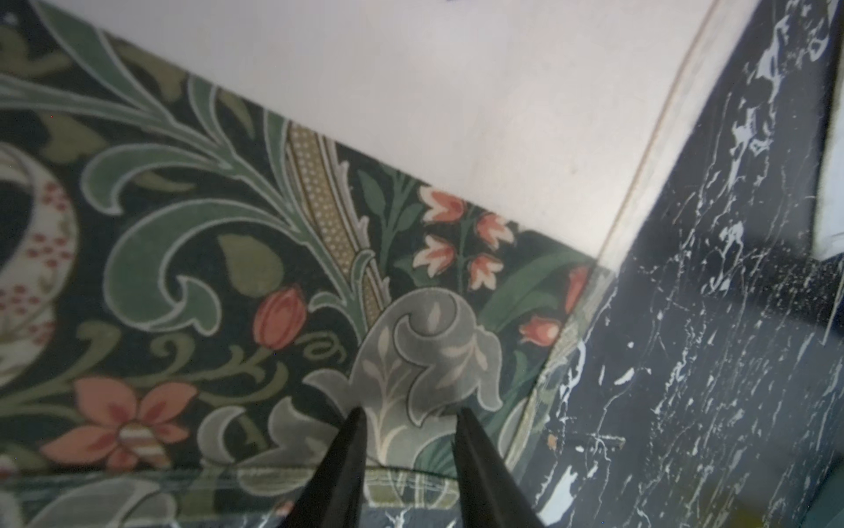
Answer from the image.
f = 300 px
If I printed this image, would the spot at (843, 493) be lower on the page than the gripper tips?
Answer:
Yes.
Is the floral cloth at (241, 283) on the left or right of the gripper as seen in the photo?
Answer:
Should be left.
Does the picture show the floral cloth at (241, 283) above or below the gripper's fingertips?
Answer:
The floral cloth at (241, 283) appears above the gripper's fingertips in the picture.
